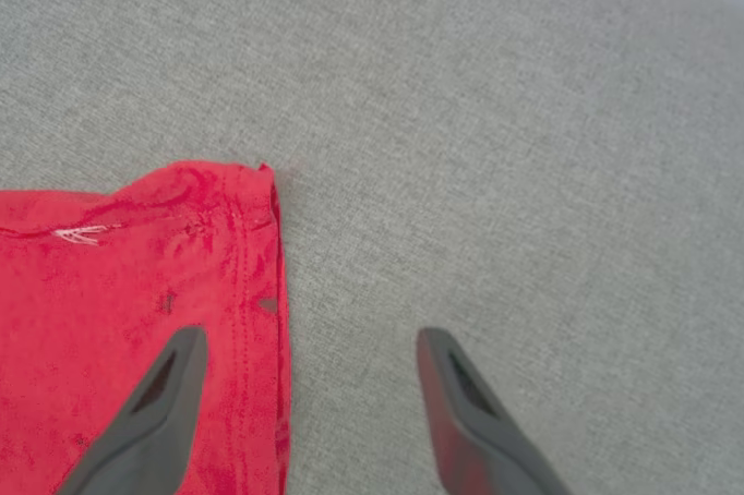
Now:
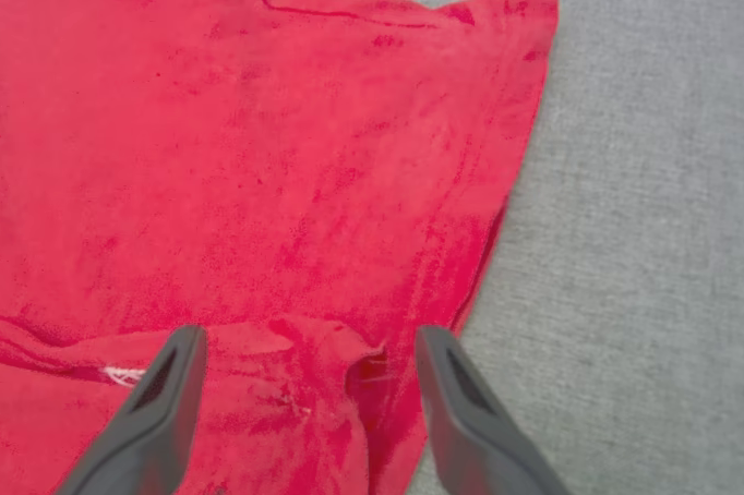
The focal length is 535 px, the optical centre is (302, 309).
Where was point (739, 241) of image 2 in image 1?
[565, 417]
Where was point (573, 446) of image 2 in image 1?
out of view
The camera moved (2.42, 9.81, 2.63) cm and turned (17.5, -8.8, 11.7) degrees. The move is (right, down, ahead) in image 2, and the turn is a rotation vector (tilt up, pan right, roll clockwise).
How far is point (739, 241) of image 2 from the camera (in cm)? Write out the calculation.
Match in image 1: (565, 417)
Lens distortion: too large to triangulate
Estimated depth ≈ 15.1 cm
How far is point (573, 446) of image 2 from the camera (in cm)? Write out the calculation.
Match in image 1: out of view, so can't triangulate
Estimated depth ≈ 13.5 cm
